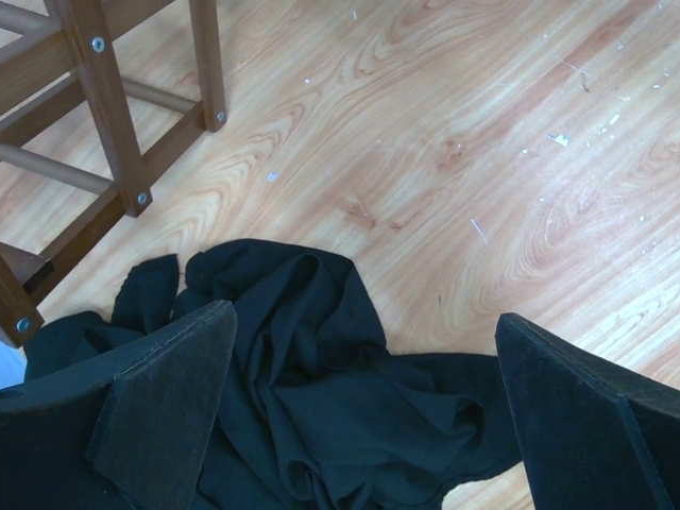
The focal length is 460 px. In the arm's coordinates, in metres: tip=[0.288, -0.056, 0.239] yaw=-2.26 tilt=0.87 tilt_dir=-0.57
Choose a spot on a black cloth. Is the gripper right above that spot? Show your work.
Black cloth: at (333, 372)
Spot straight below the gripper: (406, 279)
Offset right in the image ~ -0.047 m
Offset up in the image ~ -0.064 m
Image right, in the arm's axes = (cos(yaw), sin(yaw)) = (cos(-2.26), sin(-2.26)) = (-0.636, -0.772)
Image up, in the arm's axes = (-sin(yaw), cos(yaw)) = (0.772, -0.636)
Move = offset right * image right + offset up * image up = -0.047 * (-0.636, -0.772) + (-0.064) * (0.772, -0.636) = (-0.020, 0.077) m
Goal = tip + move = (0.288, -0.056) + (-0.020, 0.077) = (0.268, 0.021) m
Distance to move = sqrt((-0.020)**2 + 0.077**2) = 0.080 m
Lined up (within 0.02 m)? 0.080 >= 0.02, so no
